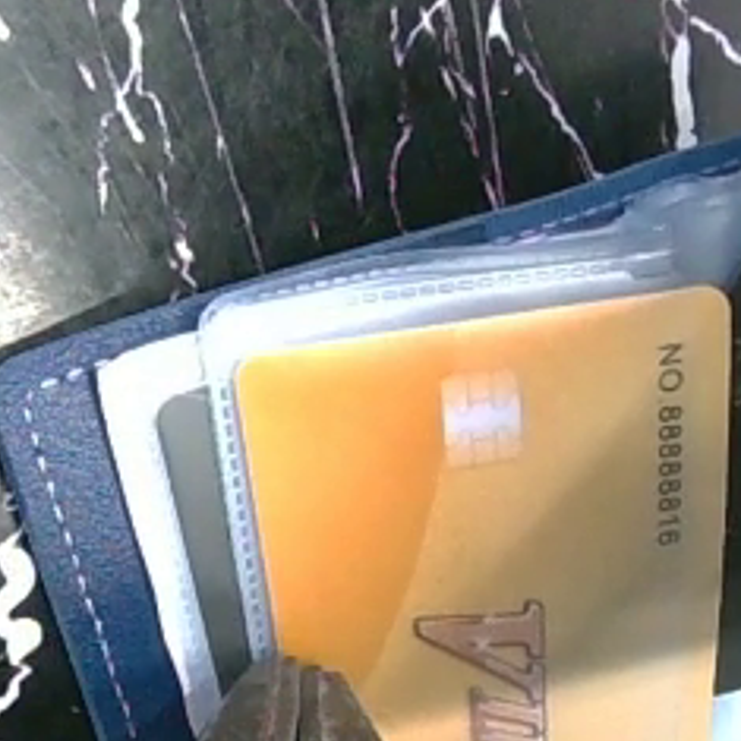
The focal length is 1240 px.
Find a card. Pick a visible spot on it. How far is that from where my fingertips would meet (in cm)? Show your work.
Where the fingertips would meet: at (295, 694), depth ~ 14.9 cm
Card: at (493, 499), depth ~ 14.3 cm
Ahead = object depth - fingertip depth = 14.3 - 14.9 = -0.6 cm
Right of the fingertips ~ 2.3 cm
Down from the fingertips ~ -2.3 cm
Total distance = sqrt(ahead**2 + right**2 + down**2) = sqrt((-0.6)**2 + 2.3**2 + (-2.3)**2) = 3.3 cm
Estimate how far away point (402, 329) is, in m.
0.134
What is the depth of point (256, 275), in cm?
14.2
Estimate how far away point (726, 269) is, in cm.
14.8
